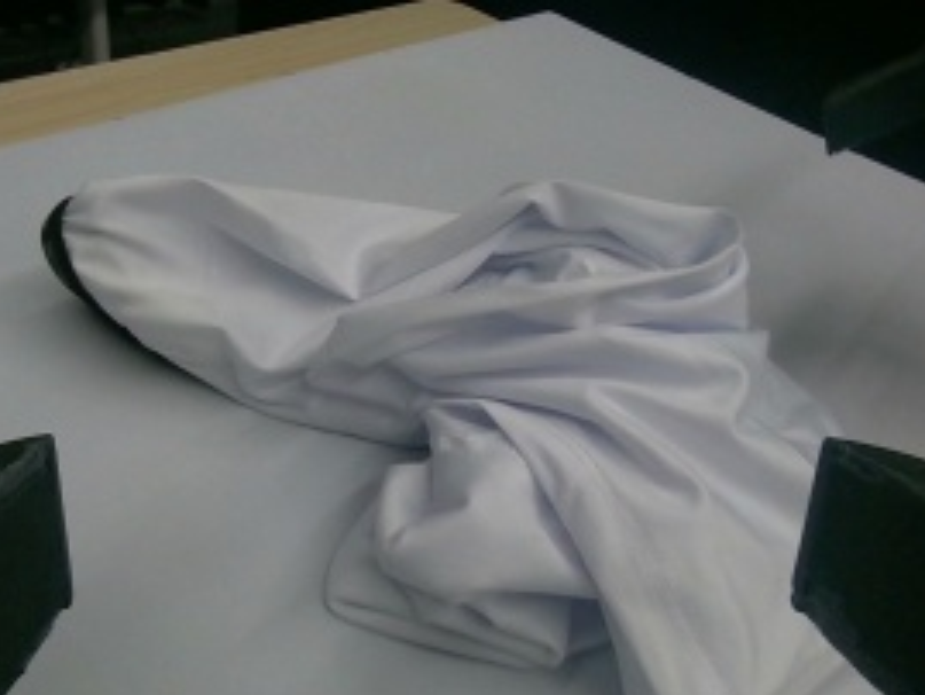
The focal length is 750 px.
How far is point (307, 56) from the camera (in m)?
0.491
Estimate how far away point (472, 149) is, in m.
0.403
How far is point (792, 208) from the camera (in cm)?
42.4
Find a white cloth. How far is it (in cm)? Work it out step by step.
Location: (517, 335)
Opposite edges: (359, 520), (737, 228)
Size in pixels = √((737 - 359)² + (520 - 228)²) = 478 px
Physical size ≈ 14.1 cm
Depth = focal length × physical size / size in pixels = 750 × 14.1 / 478 = 22.1 cm
